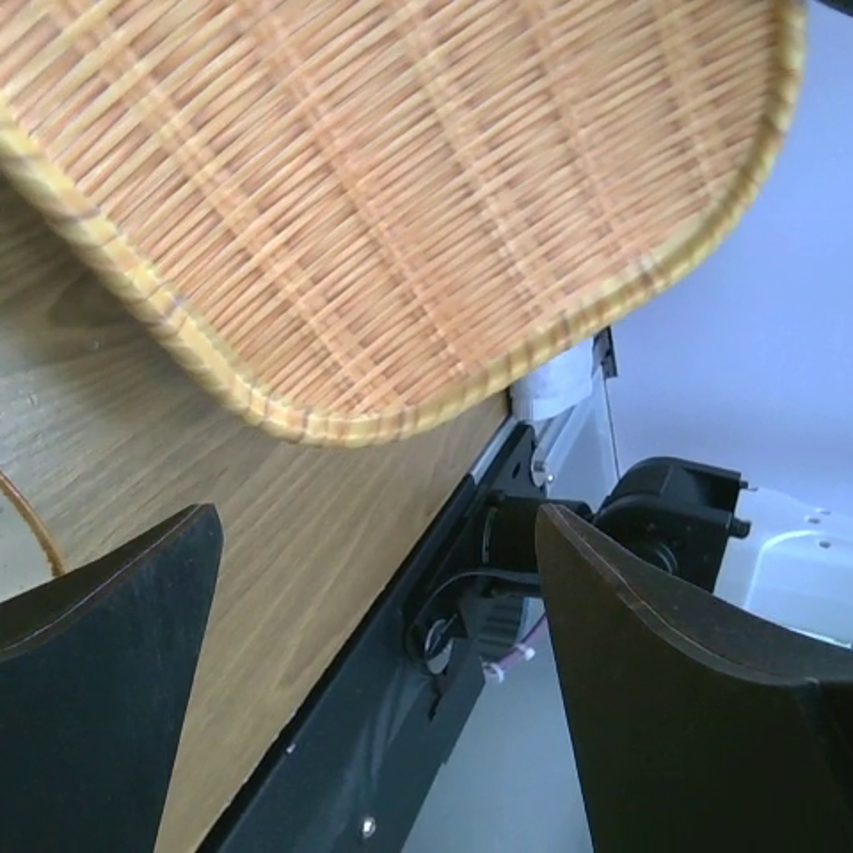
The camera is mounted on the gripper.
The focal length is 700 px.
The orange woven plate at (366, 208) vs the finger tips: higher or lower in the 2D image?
Higher.
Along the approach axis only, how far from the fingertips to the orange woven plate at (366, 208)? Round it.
0.09 metres.
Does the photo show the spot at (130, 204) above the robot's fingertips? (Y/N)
Y.
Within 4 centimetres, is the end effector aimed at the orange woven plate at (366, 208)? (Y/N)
Y.
